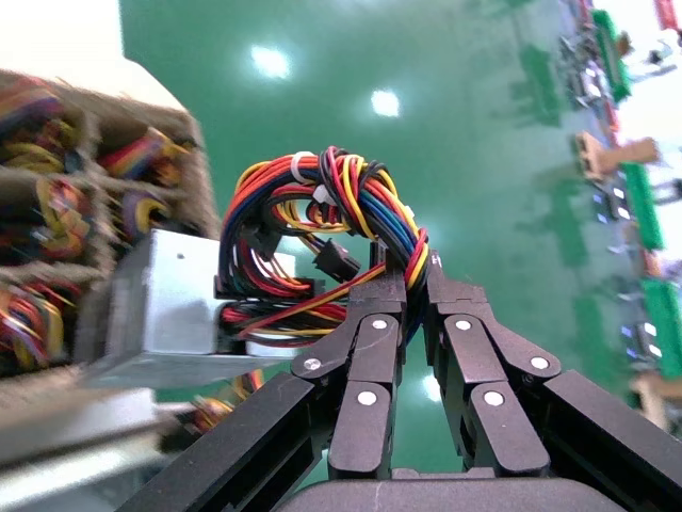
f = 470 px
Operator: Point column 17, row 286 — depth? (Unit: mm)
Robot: 384 millimeters
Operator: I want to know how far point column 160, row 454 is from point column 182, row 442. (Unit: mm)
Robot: 24 millimeters
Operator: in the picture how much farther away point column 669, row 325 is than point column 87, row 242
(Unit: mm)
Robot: 2725 millimeters
